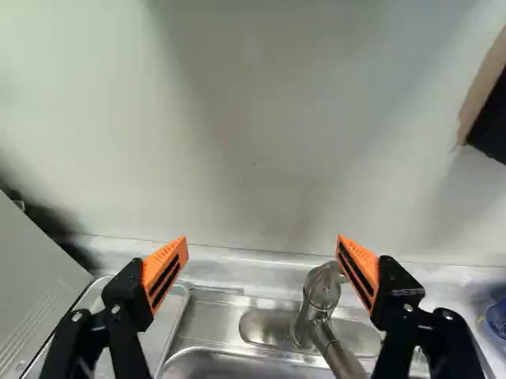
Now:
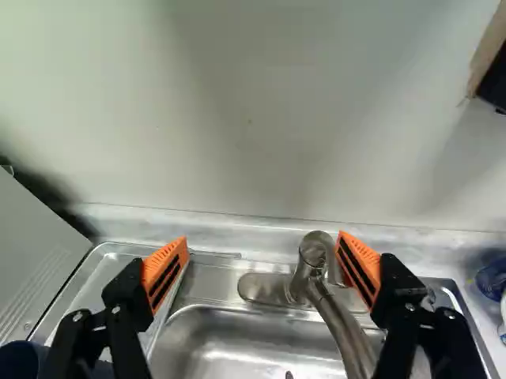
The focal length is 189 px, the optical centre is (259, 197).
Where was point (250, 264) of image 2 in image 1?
[252, 301]
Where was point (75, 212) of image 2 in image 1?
[78, 245]
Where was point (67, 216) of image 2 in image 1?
[69, 248]
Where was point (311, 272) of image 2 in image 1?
[317, 314]
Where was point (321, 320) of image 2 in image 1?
[327, 367]
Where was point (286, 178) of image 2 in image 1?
[289, 214]
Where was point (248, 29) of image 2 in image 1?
[254, 90]
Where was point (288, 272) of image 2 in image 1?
[292, 309]
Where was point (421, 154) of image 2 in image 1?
[419, 194]
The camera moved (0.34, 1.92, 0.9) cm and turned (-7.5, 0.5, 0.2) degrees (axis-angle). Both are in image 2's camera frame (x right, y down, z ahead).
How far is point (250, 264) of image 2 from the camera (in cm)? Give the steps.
Match in image 1: (252, 301)
Lens distortion: small
Corrected for the turn = (252, 301) rotated by (7.5, -0.5, -0.2) degrees = (251, 271)
Parallax in y = 271 - 264 = 7 px, too small to triangulate
Depth by eye ≈ 42.5 cm
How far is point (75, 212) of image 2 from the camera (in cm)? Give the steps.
Match in image 1: (78, 245)
Lens distortion: small
Corrected for the turn = (78, 245) rotated by (7.5, -0.5, -0.2) degrees = (79, 220)
Parallax in y = 220 - 212 = 8 px, too small to triangulate
Depth by eye ≈ 43.0 cm
